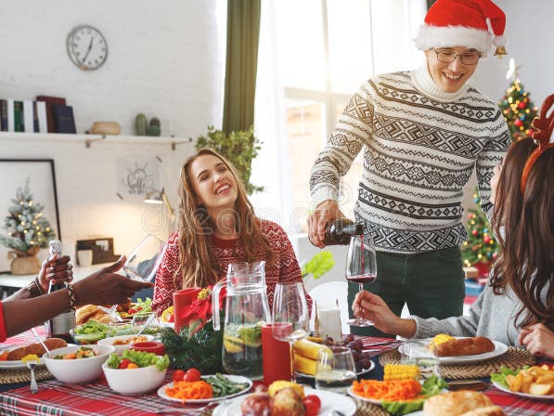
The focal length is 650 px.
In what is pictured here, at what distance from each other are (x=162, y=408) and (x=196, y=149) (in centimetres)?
370

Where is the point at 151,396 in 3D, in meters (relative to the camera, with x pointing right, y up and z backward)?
(-0.26, -0.39, -1.34)

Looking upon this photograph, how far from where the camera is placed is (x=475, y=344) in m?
1.44

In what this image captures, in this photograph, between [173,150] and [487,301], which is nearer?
[487,301]

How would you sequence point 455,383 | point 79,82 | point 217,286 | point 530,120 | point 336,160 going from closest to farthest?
point 455,383
point 217,286
point 336,160
point 79,82
point 530,120

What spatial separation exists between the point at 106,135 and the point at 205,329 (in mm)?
2938

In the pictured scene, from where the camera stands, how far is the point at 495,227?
65.1 inches

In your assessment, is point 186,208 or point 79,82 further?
point 79,82

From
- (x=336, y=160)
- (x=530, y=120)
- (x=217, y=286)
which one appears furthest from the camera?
(x=530, y=120)

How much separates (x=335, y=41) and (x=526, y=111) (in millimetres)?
2128

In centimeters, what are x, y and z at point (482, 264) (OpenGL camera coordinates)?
(216, -59, -683)

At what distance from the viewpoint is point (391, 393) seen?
3.80ft

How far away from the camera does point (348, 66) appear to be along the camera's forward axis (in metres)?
6.52

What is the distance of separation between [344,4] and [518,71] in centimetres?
290

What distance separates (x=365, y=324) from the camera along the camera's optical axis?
1.64 m

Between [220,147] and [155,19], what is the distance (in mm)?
1091

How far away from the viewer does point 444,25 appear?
2236mm

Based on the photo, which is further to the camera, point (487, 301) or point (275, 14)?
point (275, 14)

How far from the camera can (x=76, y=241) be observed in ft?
13.4

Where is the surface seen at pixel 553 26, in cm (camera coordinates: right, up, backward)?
(335, 220, -785)

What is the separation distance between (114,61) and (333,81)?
8.11 feet

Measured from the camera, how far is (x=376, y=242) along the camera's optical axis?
2275 millimetres

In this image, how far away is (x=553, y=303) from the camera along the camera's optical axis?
148 cm
